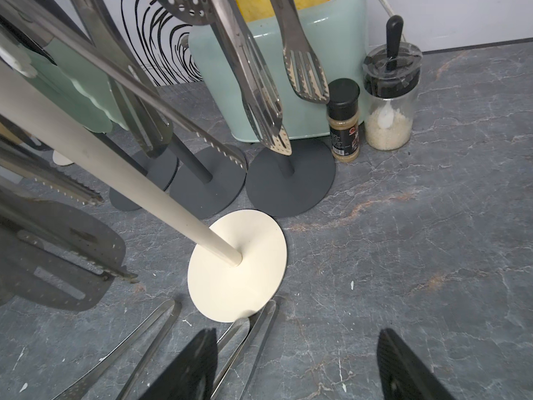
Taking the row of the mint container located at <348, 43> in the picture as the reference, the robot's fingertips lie below it.
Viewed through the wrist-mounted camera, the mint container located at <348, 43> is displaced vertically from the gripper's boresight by 11.1 cm up.
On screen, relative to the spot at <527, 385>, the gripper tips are higher.
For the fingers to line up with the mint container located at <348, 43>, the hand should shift 5.4 cm right.
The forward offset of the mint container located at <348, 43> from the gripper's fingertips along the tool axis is 25.6 cm.
